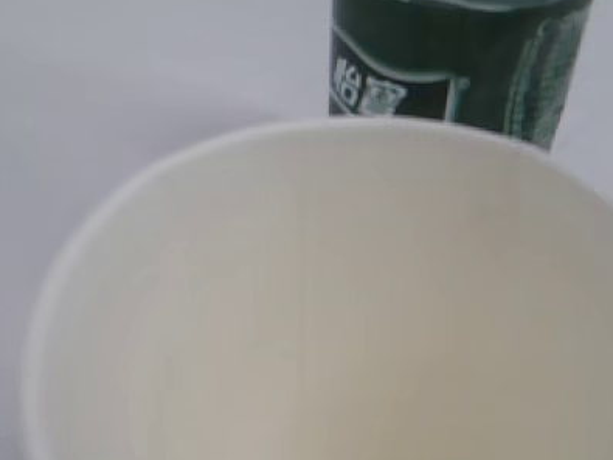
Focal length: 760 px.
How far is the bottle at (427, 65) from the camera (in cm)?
18.1
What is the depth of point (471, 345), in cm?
12.3
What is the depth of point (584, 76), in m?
0.303
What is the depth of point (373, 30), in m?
0.169
